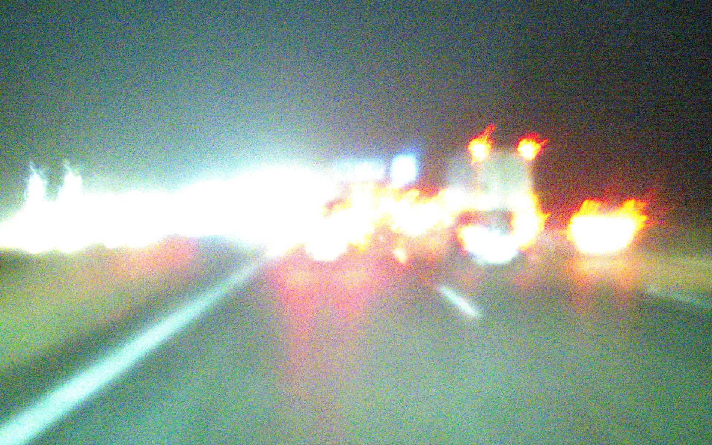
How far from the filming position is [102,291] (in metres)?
16.3

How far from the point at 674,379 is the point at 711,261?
100 ft

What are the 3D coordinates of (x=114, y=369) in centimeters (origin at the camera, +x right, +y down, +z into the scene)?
(-217, 137, 1156)

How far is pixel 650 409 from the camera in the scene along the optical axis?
31.1 ft

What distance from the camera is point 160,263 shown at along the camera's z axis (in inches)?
839

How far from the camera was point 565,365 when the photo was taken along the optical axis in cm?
1193

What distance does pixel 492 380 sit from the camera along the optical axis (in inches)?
433

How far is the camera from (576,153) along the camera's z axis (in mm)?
56532

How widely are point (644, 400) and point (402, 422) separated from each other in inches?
84.8

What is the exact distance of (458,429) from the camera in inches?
338

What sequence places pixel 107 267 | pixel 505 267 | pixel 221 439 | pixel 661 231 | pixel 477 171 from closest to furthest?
pixel 221 439 → pixel 107 267 → pixel 505 267 → pixel 661 231 → pixel 477 171

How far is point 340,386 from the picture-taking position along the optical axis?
1049cm

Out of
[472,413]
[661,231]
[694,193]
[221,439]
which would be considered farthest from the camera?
[694,193]

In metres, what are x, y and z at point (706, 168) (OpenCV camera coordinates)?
(11.26, -1.58, 40.58)

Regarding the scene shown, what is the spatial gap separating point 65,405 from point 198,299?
968 centimetres

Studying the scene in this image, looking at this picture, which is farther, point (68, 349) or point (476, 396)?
point (68, 349)

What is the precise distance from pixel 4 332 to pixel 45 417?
113 inches

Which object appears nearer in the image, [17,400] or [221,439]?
[221,439]

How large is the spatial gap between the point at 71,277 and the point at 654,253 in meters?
23.2

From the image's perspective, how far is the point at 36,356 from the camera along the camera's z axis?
12.1 m

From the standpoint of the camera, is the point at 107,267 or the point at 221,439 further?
the point at 107,267

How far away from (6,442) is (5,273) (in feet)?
14.4

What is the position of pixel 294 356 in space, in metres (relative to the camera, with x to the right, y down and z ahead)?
(-0.59, 1.38, 12.74)
